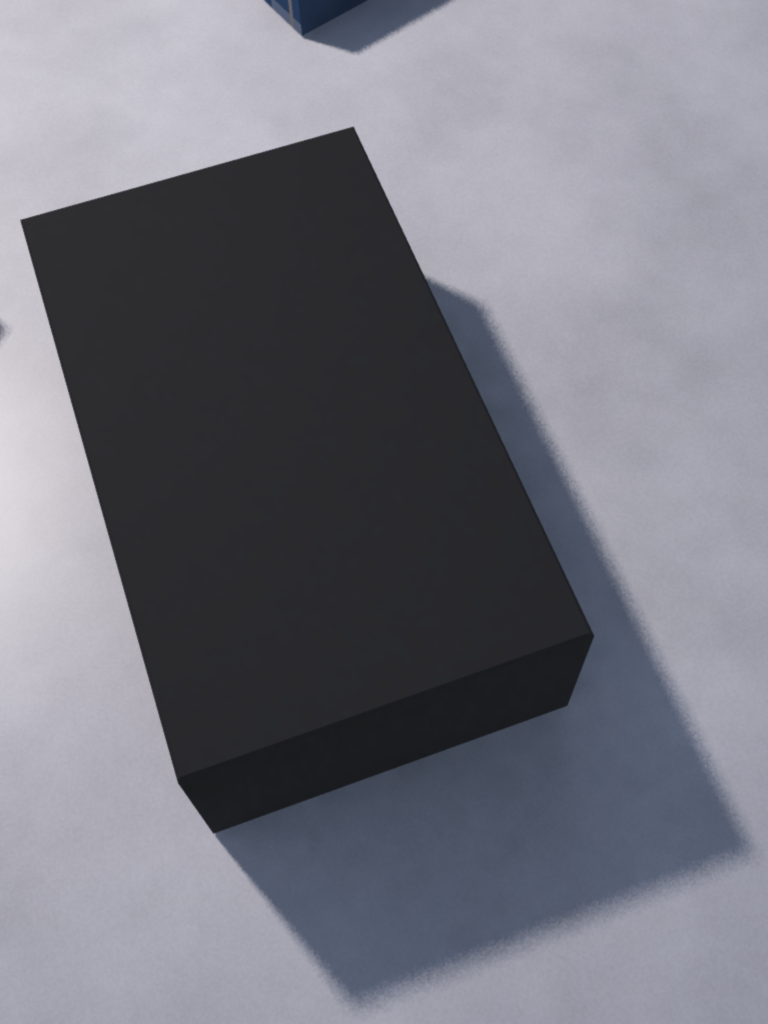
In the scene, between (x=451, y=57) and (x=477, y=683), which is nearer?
(x=477, y=683)

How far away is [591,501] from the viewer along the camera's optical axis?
1.037 feet

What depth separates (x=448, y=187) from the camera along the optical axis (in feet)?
1.205

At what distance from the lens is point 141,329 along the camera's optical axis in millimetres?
284

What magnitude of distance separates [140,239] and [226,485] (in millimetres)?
76

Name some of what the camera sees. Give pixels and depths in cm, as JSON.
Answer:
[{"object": "box", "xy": [298, 480], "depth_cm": 26.5}]

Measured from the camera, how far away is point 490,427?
0.886ft

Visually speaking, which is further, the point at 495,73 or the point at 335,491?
the point at 495,73

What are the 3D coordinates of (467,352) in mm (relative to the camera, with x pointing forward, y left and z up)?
(339, -24, 46)

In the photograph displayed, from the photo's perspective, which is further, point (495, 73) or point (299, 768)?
point (495, 73)

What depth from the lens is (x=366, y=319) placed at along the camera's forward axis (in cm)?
28.5

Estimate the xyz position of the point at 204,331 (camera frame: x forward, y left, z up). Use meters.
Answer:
(0.284, 0.043, 0.044)

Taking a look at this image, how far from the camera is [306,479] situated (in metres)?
0.265

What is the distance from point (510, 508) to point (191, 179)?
0.125 meters

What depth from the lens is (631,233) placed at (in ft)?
1.173

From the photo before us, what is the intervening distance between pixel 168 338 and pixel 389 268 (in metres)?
0.057

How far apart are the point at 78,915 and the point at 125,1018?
0.025m

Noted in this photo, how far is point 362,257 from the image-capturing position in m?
0.293
